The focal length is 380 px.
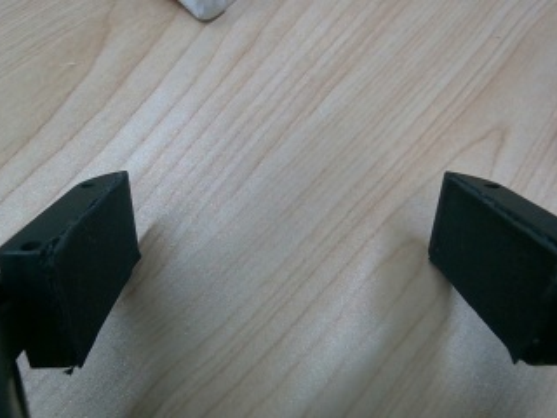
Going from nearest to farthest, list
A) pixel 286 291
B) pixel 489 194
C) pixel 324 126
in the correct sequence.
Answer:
pixel 489 194
pixel 286 291
pixel 324 126

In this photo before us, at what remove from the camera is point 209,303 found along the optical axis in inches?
3.74

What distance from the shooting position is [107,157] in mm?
110

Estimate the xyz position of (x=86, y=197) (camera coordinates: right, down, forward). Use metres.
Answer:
(-0.035, -0.002, 0.066)

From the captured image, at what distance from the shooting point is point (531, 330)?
0.061m

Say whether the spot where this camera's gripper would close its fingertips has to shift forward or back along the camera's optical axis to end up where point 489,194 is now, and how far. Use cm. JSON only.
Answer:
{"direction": "back", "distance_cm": 3.5}

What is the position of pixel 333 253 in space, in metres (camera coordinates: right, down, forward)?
(0.015, 0.012, 0.102)

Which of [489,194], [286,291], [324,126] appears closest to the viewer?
[489,194]

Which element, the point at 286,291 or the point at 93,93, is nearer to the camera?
the point at 286,291

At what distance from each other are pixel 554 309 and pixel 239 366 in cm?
6.4

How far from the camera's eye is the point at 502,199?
0.070m

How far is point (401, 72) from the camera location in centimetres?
12.9

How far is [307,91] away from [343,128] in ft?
0.058

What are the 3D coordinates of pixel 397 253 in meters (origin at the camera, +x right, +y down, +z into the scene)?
(0.032, 0.012, 0.104)

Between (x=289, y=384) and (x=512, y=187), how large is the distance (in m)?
0.085

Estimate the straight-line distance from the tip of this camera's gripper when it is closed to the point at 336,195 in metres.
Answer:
0.017

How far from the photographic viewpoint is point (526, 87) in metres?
0.130

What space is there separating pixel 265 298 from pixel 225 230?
21 millimetres

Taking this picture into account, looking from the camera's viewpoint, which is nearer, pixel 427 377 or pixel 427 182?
pixel 427 377

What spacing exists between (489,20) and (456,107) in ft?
0.147

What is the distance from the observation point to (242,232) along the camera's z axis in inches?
4.06

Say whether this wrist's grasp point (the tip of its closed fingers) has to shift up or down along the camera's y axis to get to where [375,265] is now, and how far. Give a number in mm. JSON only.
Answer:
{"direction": "down", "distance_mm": 20}

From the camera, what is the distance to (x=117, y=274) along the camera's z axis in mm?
74

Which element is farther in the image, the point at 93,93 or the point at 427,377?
the point at 93,93

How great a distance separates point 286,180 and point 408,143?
40mm

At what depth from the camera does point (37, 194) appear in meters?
0.104

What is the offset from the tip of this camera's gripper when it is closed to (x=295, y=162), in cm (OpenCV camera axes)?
(0.5, -0.9, 0.5)
